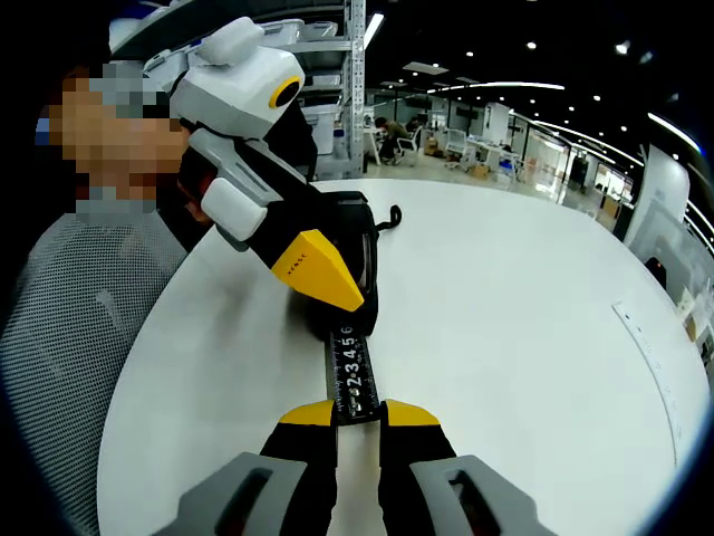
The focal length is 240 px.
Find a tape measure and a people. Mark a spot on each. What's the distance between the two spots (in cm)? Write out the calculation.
Tape measure: pixel (353, 385), depth ≈ 11.5 cm
People: pixel (395, 131), depth ≈ 311.6 cm
Difference in the image plane ≈ 251.8 cm
Depth difference = 311.6 − 11.5 = 300.1 cm
Distance = √(difference in the image plane² + depth difference²) = √(251.8² + 300.1²) = 391.7 cm
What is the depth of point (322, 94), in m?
1.44
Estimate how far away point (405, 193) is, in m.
0.41
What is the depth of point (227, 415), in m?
0.11
